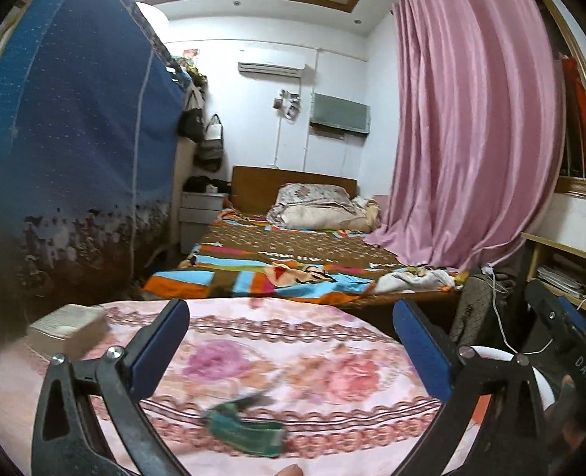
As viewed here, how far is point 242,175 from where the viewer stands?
2485mm

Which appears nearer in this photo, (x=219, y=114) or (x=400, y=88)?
(x=400, y=88)

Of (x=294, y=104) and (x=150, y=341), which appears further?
(x=294, y=104)

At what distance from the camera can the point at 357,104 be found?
8.167 ft

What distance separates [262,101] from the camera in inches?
95.00

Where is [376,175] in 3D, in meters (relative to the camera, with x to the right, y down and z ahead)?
(0.896, -0.660, 2.369)

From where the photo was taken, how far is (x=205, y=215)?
2.112 m

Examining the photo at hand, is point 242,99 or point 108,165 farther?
point 242,99

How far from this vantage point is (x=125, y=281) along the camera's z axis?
1.026 m

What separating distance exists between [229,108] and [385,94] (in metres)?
1.755

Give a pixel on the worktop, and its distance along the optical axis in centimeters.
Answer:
(331, 359), 27.2 centimeters

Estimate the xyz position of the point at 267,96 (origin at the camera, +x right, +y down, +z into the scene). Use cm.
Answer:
(-29.5, -164.2, 240.6)

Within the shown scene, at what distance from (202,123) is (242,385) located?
2.068 meters

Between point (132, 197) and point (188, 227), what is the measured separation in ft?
3.507

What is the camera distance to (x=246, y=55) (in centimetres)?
212.7

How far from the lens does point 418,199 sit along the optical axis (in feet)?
4.368

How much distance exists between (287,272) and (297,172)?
1903mm

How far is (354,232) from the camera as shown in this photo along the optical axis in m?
2.087

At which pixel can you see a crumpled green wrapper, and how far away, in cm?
(246, 429), 14.3 cm
